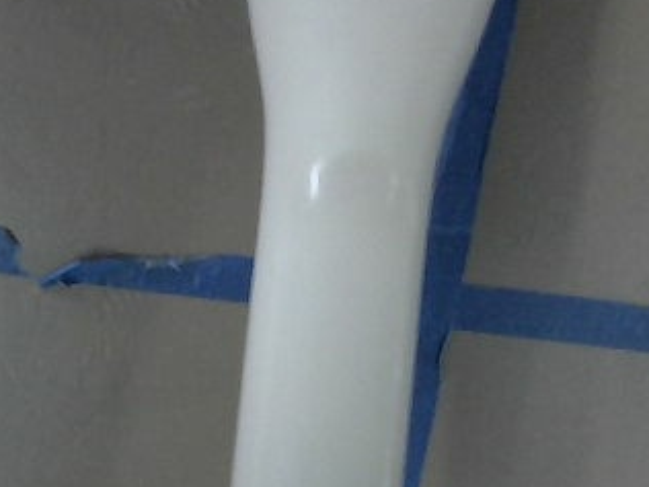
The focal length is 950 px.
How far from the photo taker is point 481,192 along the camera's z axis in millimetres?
189

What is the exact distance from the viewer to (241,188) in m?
0.19

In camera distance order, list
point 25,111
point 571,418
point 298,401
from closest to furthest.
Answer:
point 298,401
point 25,111
point 571,418

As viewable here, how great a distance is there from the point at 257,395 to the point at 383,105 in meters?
0.04

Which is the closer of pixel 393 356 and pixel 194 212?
pixel 393 356

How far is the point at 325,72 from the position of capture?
0.426 ft

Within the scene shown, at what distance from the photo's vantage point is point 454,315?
19.5 cm

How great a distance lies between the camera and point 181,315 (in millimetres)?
191

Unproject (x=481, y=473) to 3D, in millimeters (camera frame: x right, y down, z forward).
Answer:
(33, 49, 204)

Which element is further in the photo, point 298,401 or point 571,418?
point 571,418

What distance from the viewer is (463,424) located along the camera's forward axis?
7.91 inches

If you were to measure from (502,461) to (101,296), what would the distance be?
0.09 m

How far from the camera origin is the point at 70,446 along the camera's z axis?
19.5 centimetres

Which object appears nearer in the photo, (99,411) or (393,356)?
(393,356)

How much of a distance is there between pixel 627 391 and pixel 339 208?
0.10 metres

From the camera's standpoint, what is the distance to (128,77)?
0.587ft

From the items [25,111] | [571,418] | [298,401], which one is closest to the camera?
[298,401]

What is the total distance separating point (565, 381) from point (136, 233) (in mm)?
93

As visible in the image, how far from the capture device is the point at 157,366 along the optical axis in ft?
0.63

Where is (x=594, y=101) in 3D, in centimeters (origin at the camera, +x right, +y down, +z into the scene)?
(5.0, -2.6, 18.8)

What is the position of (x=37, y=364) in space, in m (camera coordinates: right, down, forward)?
(-0.059, 0.025, 0.190)

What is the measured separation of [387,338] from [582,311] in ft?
0.25

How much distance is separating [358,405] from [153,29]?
8.5 centimetres
